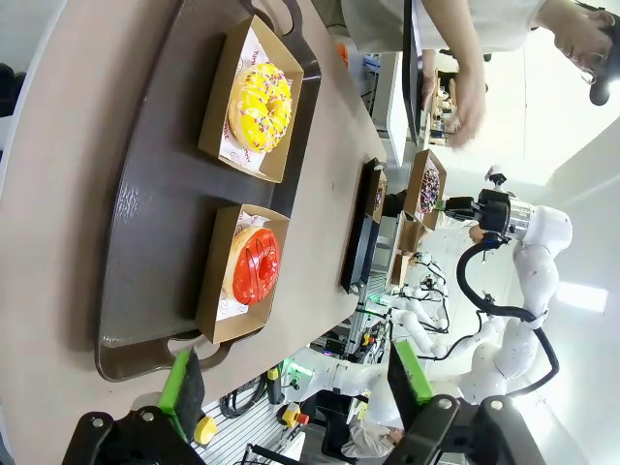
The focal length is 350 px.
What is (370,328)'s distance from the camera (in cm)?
288.6

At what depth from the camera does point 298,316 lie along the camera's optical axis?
70.1 cm

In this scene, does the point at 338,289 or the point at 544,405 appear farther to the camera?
the point at 544,405

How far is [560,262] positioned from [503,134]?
1718mm

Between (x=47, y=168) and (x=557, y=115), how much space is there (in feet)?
14.956

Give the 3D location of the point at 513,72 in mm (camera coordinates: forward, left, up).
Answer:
(3403, -2560, 2041)

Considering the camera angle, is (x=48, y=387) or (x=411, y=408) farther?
(x=48, y=387)

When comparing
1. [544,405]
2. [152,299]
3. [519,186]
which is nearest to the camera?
[152,299]

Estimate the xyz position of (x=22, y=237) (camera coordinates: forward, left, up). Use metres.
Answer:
(0.171, 0.177, 0.001)

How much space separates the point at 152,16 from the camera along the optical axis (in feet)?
0.735

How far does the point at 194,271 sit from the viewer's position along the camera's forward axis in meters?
0.349

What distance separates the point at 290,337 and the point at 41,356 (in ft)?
1.713

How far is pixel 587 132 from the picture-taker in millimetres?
2734

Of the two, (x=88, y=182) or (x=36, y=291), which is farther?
(x=88, y=182)

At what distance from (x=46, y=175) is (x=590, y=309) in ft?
10.515

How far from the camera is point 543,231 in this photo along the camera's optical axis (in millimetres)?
656

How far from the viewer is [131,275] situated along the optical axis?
0.268m

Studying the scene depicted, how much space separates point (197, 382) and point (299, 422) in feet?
4.091

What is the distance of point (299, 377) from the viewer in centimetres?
109.9

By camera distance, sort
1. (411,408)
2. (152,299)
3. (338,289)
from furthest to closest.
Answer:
1. (338,289)
2. (152,299)
3. (411,408)

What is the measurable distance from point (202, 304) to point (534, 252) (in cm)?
70.5

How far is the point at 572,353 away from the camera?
88.20 inches

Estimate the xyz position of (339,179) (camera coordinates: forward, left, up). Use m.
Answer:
(0.790, -0.081, 0.137)
